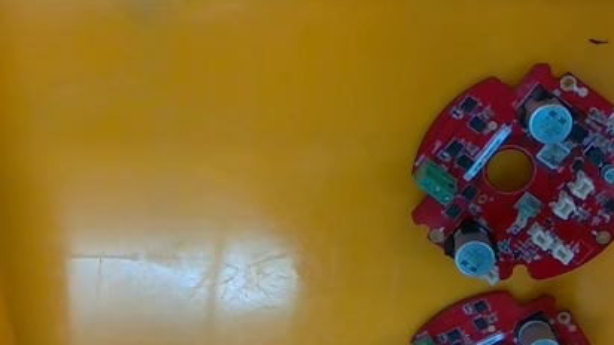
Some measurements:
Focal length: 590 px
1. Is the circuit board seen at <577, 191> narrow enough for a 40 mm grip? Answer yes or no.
no
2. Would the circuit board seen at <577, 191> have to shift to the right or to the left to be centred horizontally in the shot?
left
